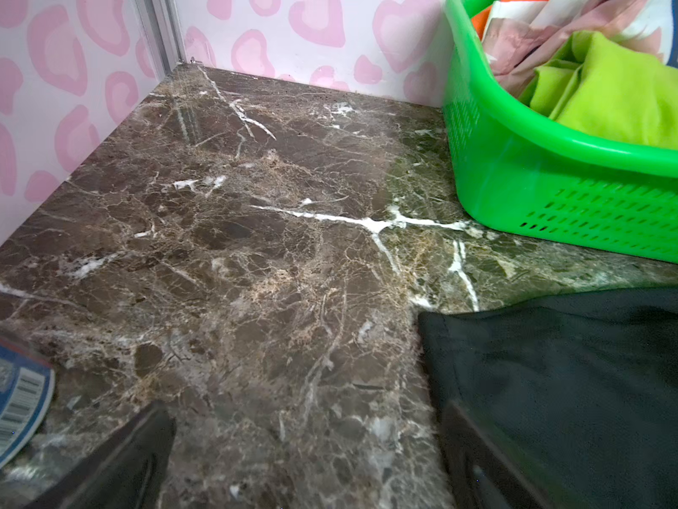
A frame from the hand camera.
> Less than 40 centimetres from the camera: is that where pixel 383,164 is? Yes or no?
Yes.
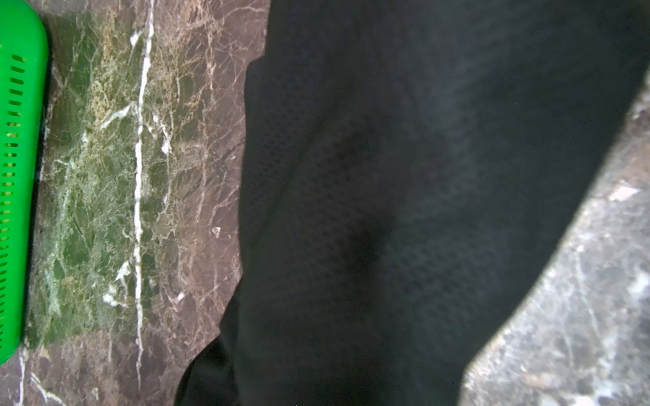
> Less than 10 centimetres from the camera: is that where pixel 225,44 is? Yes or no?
No.
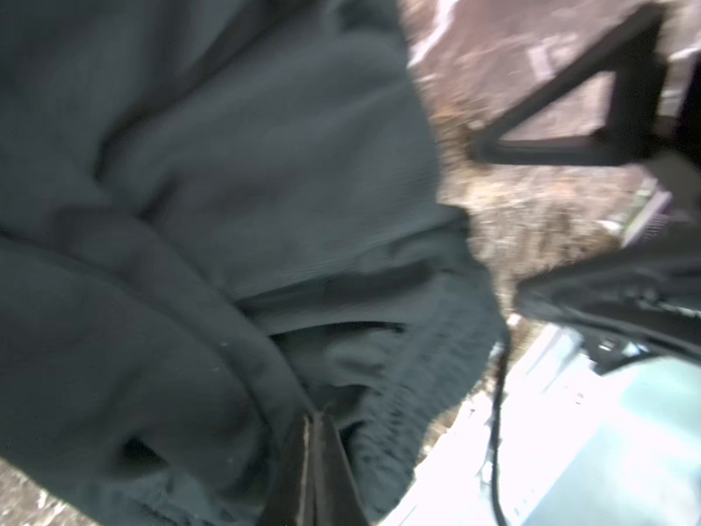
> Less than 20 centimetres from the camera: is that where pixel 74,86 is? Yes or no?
Yes.
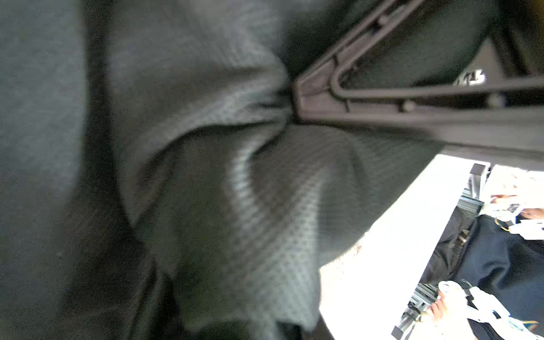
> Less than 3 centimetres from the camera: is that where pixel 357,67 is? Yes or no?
No.
